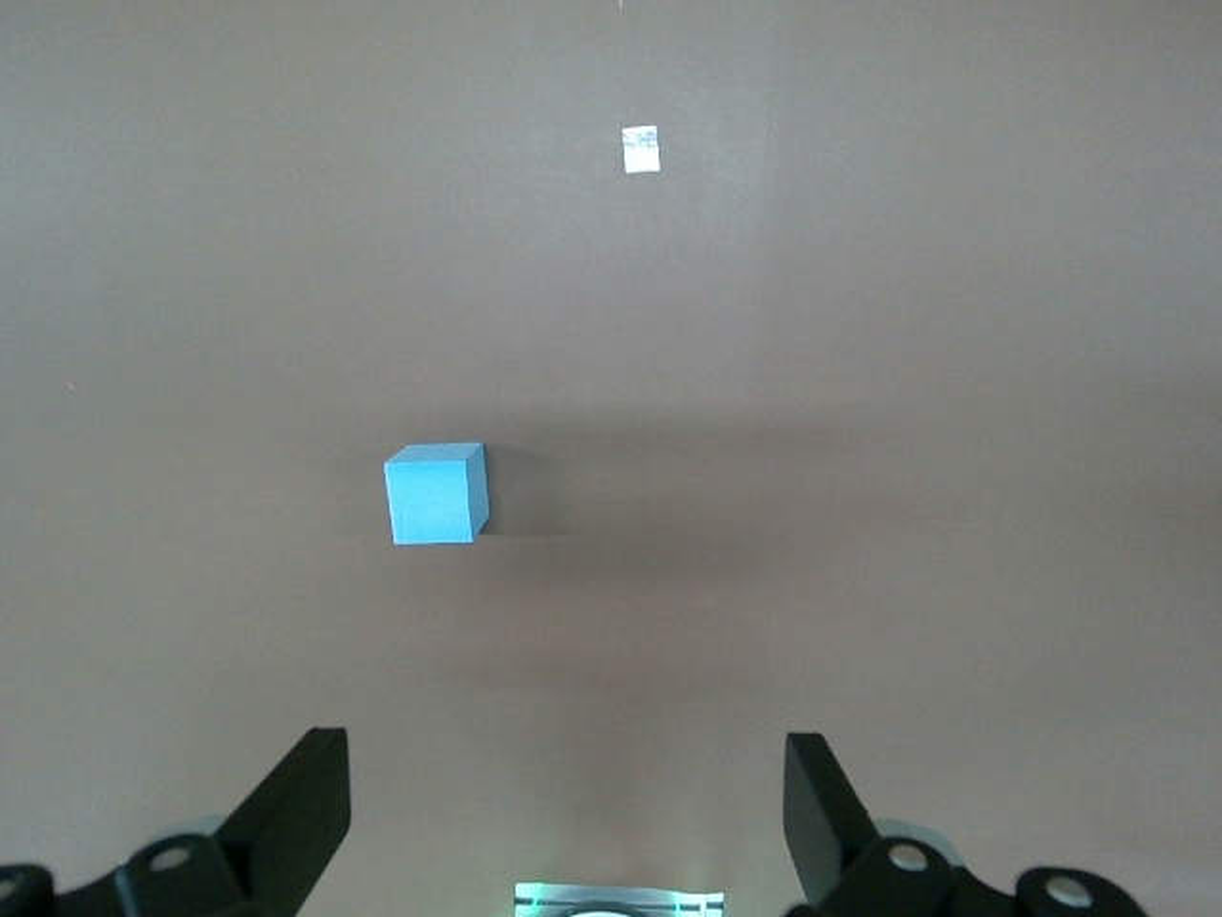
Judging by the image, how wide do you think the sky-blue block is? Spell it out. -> Eight centimetres
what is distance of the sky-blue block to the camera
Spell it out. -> Fifty-three centimetres
